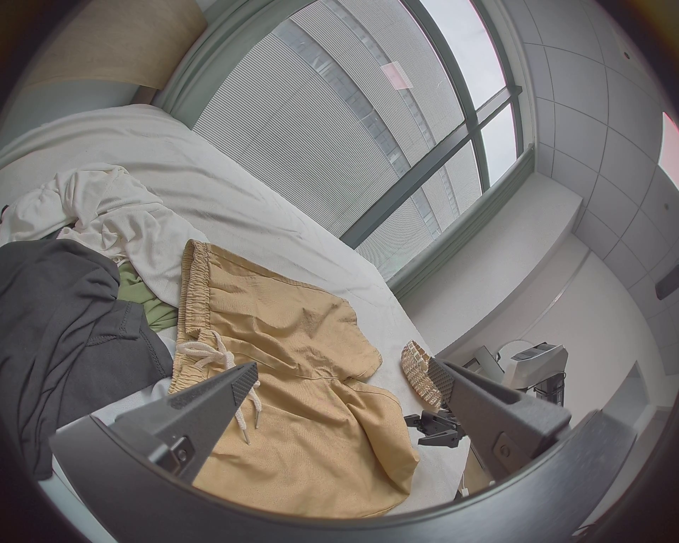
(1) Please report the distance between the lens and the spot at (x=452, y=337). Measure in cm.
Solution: ~167.5 centimeters.
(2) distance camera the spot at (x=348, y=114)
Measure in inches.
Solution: ~36.4 inches.
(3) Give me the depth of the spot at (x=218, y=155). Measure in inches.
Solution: ~25.1 inches.
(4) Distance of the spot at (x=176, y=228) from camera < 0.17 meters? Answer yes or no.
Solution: No.
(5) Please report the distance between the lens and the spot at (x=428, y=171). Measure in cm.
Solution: ~124.5 centimeters.
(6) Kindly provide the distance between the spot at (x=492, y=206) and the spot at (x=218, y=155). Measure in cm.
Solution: ~248.4 centimeters.
